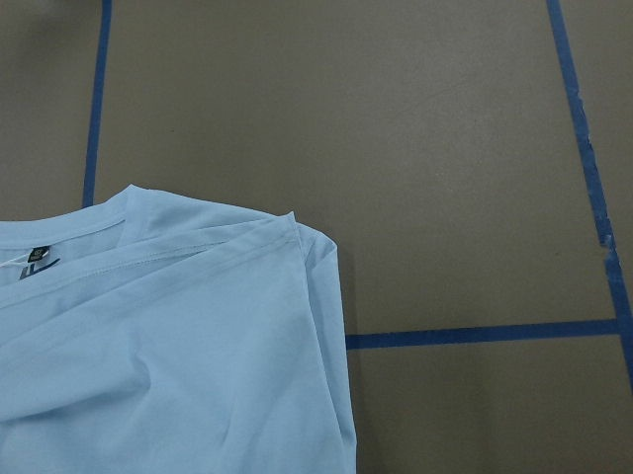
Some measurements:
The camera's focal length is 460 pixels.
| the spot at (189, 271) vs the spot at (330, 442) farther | the spot at (189, 271) |
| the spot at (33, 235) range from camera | 38.4 cm |
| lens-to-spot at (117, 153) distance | 39.7 cm |
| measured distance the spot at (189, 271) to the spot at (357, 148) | 16.4 cm |
